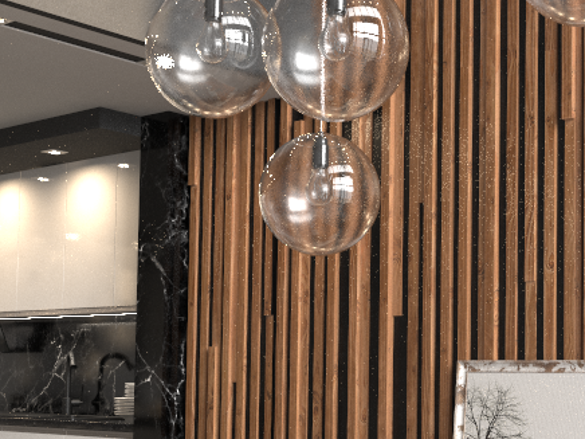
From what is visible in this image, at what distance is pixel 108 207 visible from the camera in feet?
20.5

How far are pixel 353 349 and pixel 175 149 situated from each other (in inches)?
57.0

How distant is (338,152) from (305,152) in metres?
0.06

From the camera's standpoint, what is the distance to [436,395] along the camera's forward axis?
4.62 meters

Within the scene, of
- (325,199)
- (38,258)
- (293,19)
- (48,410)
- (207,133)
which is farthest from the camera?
(48,410)

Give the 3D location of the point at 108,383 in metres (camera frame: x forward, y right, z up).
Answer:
(6.76, -1.06, -0.95)

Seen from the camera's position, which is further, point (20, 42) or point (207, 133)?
point (207, 133)

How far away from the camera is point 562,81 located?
4354mm

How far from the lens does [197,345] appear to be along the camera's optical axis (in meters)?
5.58

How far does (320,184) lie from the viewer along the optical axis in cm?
220

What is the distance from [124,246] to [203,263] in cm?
70

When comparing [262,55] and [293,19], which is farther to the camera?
[262,55]

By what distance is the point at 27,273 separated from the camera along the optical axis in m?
6.68

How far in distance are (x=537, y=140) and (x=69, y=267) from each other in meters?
2.97

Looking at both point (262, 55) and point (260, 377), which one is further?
point (260, 377)

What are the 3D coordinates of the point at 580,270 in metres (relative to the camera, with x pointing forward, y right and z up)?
(4.24, 1.05, -0.19)

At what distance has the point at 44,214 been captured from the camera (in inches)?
261

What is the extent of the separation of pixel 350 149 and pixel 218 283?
10.9 ft

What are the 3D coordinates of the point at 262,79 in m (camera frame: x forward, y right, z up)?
(2.08, -0.05, 0.24)

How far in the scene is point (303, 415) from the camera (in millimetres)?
5065

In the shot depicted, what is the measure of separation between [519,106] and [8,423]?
11.1 feet

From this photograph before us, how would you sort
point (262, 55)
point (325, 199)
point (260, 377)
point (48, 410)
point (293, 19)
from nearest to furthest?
point (293, 19) → point (262, 55) → point (325, 199) → point (260, 377) → point (48, 410)

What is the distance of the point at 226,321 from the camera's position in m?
5.43
